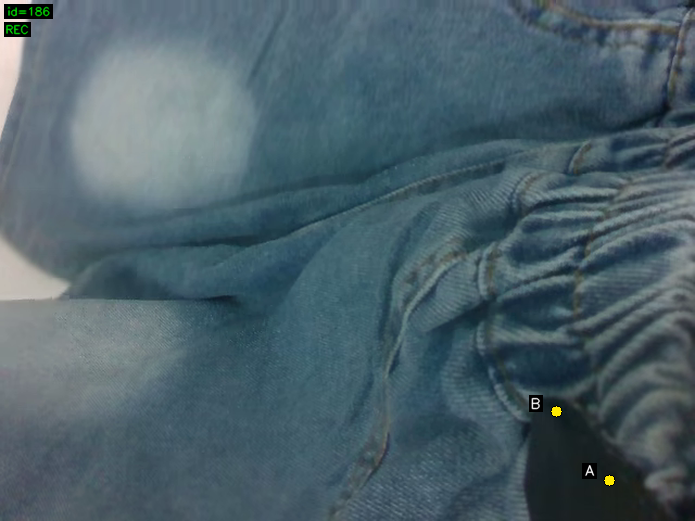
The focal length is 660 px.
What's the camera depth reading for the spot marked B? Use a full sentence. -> In camera coordinates, the spot marked B has a depth of 12 cm.
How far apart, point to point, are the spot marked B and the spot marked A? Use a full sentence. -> Taking depth into account, the spot marked B and the spot marked A are 2 cm apart.
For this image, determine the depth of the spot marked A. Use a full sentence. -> From the lens, the spot marked A is about 9 cm away.
